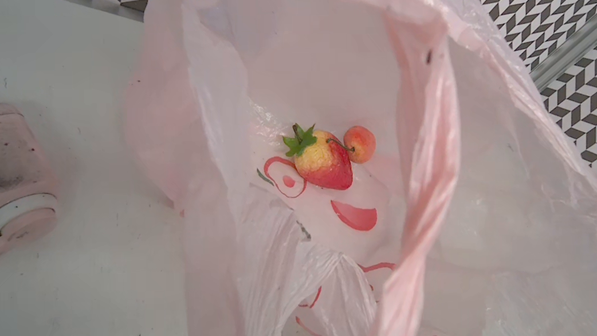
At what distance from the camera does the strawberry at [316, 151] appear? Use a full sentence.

The camera sees the strawberry at [316, 151] at a depth of 410 millimetres.

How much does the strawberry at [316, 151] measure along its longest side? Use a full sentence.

The estimate for the length of the strawberry at [316, 151] is 83 millimetres.

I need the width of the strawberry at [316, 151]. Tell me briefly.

The estimated width of the strawberry at [316, 151] is 55 millimetres.

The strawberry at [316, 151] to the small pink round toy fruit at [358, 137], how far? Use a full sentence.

The distance separating the strawberry at [316, 151] and the small pink round toy fruit at [358, 137] is roughly 61 millimetres.

